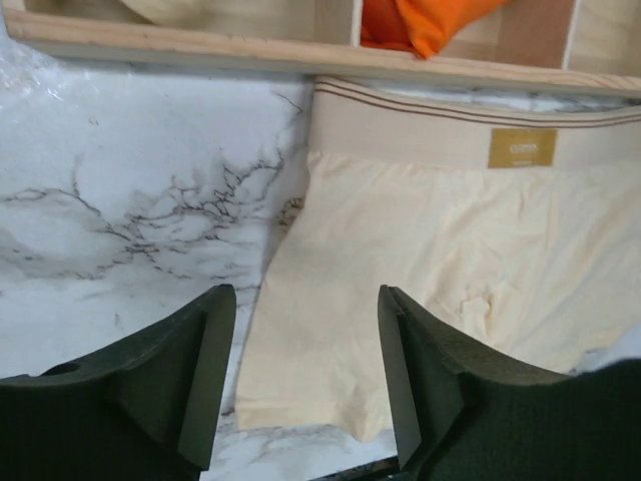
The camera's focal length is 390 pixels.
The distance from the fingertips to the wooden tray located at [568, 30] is 17.3 centimeters.
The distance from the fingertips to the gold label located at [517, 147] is 18.5 centimeters.
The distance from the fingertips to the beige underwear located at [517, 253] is 20.0 centimeters.
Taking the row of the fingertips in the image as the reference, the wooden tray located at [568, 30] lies above it.
